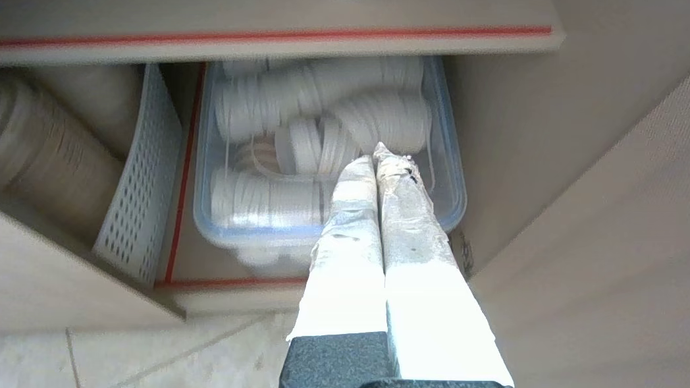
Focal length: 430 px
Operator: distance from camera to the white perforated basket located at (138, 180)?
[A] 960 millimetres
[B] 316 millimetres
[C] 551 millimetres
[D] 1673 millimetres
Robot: [C]
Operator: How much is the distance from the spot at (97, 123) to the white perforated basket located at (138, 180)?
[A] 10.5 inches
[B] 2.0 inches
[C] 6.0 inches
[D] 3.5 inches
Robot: [D]
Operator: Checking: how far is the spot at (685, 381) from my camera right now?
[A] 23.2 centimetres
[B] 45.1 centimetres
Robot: [A]
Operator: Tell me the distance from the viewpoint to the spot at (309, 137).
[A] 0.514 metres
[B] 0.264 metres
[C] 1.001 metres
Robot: [A]
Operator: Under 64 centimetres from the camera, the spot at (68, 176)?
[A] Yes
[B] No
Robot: [A]
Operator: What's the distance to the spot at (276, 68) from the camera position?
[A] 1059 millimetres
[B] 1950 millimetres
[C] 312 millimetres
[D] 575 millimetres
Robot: [D]
